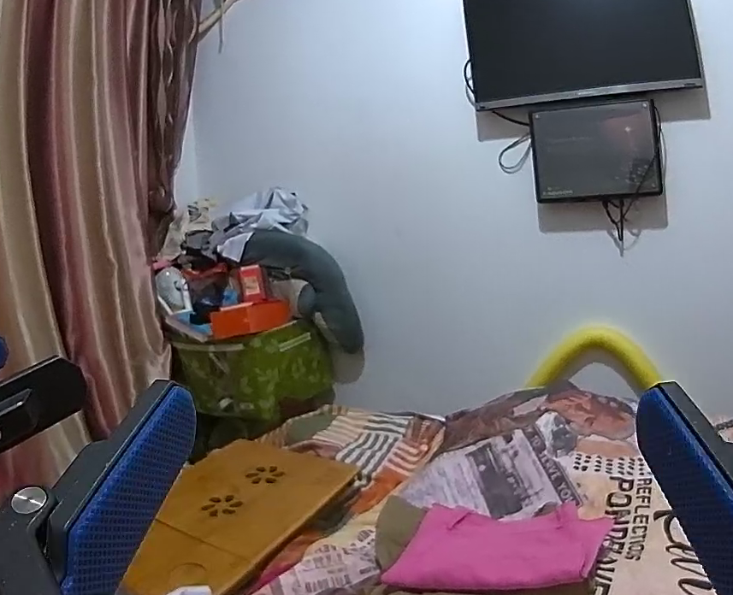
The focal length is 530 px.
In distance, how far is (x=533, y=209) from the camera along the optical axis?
1.613 m

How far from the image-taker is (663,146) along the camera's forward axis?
1360mm

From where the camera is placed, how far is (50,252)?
1.629m

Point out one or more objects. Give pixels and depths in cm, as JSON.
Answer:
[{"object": "bamboo lap tray", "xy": [240, 509], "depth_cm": 88.9}, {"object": "cluttered green bin", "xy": [252, 359], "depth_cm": 170.5}]

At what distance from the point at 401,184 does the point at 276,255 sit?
1.683 feet

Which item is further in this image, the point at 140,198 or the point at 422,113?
the point at 140,198

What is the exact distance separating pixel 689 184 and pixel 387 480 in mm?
1200

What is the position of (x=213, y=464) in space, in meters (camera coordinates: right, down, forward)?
(-0.333, 0.364, 1.071)

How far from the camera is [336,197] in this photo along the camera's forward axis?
1972 millimetres

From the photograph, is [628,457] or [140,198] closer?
[628,457]

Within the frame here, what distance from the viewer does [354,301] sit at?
6.615 ft

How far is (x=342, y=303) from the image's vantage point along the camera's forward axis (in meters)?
1.909

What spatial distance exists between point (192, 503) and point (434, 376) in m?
1.148

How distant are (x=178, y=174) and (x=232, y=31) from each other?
2.281 feet

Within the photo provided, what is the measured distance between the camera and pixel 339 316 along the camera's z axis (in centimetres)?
191.7

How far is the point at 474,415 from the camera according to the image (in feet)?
3.320

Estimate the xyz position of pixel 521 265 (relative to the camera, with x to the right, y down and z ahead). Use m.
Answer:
(0.503, -0.100, 1.670)
